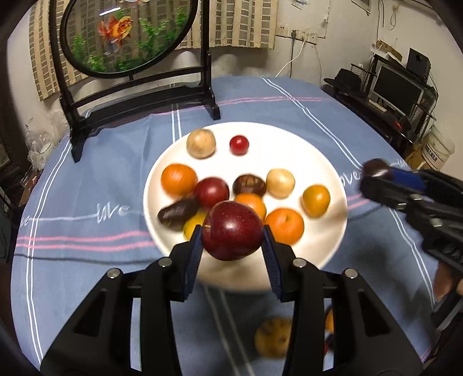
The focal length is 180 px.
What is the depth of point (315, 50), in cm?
88.1
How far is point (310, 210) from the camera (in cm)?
19.5
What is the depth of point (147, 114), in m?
0.38
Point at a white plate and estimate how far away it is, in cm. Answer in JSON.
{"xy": [318, 153], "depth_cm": 24.7}
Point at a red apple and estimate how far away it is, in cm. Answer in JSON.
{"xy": [231, 230], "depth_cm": 9.4}
